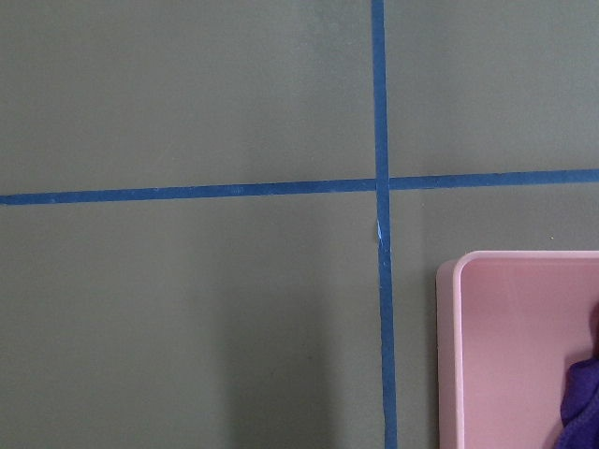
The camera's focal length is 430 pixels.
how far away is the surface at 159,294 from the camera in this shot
It's 14.5in away.

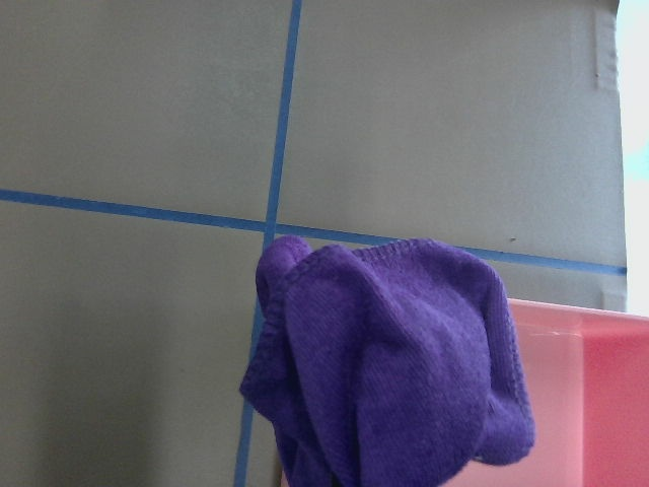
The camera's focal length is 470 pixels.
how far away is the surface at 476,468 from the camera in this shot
It's 17.7in away.

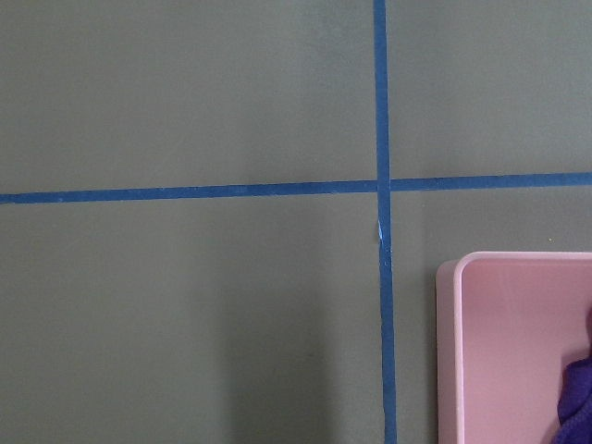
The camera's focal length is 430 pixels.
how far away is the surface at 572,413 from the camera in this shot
It's 12.5in away.

